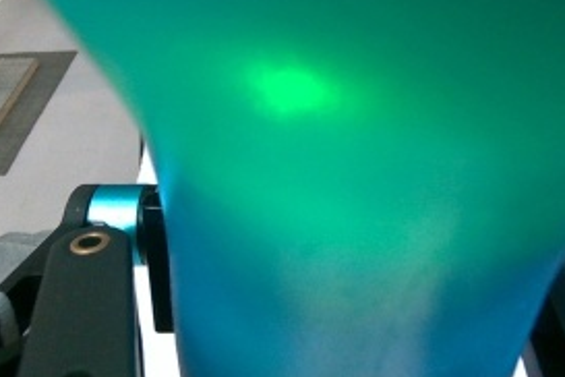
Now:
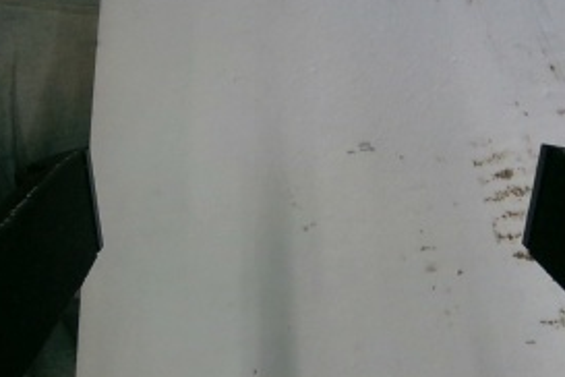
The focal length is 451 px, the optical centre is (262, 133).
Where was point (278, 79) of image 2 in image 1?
out of view
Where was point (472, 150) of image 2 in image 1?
out of view
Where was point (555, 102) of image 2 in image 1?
out of view
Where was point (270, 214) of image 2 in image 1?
out of view
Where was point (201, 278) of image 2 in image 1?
out of view
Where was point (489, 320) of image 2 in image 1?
out of view
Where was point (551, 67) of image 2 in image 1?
out of view
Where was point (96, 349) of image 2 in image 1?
out of view
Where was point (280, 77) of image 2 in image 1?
out of view
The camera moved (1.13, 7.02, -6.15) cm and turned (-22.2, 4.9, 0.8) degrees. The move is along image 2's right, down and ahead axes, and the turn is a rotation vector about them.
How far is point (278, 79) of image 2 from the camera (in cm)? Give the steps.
Match in image 1: out of view, so can't triangulate
Depth by eye ≈ 28.6 cm
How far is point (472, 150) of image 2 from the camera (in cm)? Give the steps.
Match in image 1: out of view, so can't triangulate
Depth by eye ≈ 26.5 cm
